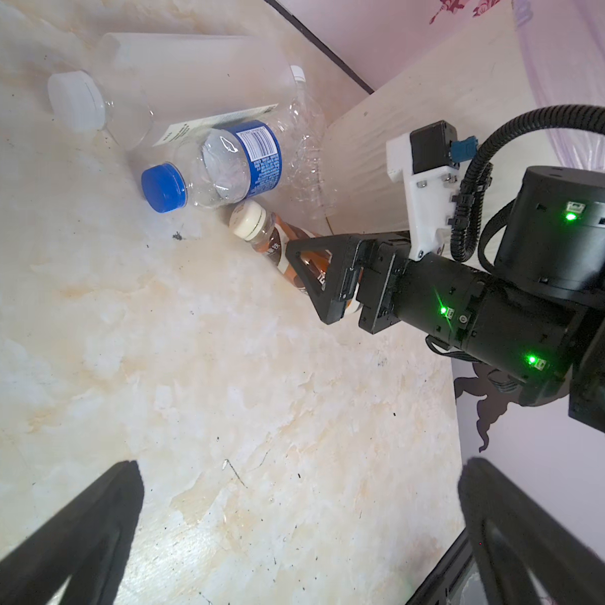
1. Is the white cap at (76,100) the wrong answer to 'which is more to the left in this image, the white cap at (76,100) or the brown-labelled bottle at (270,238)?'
no
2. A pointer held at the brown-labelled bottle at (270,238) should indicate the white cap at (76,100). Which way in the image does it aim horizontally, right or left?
left
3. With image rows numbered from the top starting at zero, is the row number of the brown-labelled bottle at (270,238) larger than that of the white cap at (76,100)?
yes
